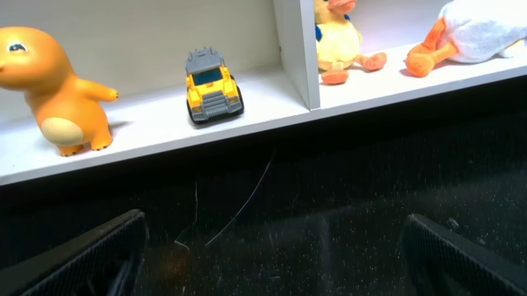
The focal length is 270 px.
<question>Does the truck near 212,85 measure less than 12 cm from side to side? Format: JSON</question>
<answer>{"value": true}</answer>
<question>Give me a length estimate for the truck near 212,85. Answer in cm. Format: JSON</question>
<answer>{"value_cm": 7.9}</answer>
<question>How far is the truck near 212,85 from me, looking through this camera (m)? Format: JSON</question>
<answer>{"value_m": 0.286}</answer>
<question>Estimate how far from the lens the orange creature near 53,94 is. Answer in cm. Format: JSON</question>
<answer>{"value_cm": 26.7}</answer>
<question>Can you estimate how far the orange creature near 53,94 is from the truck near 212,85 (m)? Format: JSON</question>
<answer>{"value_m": 0.159}</answer>
